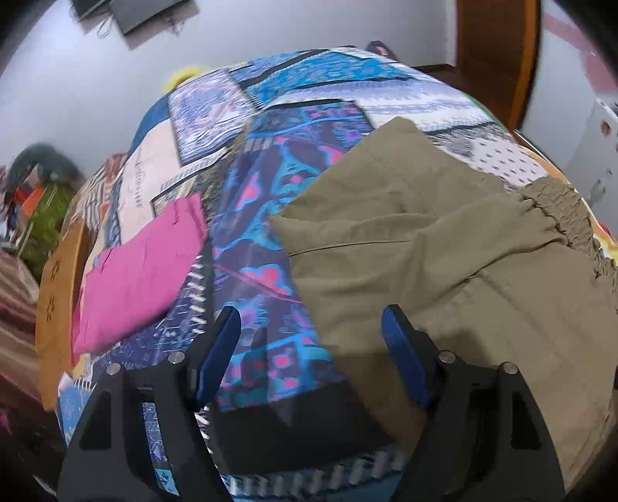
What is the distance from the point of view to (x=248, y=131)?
9.01 inches

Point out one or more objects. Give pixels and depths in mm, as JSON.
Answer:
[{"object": "patterned bedspread", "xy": [247, 216], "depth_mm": 200}, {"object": "olive-khaki pants", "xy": [443, 246], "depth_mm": 122}, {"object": "folded pink garment", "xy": [140, 270], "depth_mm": 227}]

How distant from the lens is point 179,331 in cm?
16.1

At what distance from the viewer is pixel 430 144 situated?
18.1 cm

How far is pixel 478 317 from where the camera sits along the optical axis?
0.324ft

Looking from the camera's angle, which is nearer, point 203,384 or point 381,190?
point 203,384

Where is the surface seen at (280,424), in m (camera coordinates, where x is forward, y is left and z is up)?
(0.097, 0.015, -0.090)

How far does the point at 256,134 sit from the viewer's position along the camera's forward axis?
221 millimetres

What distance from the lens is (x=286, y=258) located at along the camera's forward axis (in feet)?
0.572

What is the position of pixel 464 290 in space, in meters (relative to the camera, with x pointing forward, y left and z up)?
(0.111, -0.086, -0.023)

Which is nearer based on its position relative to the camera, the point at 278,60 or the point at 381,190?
the point at 381,190

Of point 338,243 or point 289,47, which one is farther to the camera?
point 289,47

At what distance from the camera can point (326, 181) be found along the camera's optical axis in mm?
182

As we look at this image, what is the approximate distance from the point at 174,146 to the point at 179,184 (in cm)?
10.6

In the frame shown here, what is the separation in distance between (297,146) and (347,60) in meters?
0.307

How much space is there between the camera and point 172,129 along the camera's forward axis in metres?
0.395

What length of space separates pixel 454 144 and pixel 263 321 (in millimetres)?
288

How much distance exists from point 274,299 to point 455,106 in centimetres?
36.0
